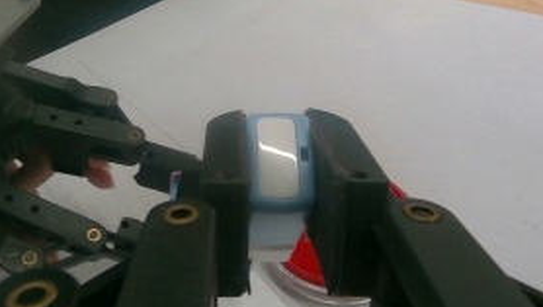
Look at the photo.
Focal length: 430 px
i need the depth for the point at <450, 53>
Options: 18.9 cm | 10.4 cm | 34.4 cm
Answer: 34.4 cm
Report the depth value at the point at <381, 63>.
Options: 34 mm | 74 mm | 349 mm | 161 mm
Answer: 349 mm
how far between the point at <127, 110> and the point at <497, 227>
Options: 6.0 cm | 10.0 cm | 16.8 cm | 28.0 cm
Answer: 28.0 cm
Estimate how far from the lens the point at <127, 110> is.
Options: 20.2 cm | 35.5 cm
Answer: 35.5 cm
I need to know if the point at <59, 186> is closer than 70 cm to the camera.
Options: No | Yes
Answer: Yes
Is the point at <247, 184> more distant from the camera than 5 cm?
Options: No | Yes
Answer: Yes
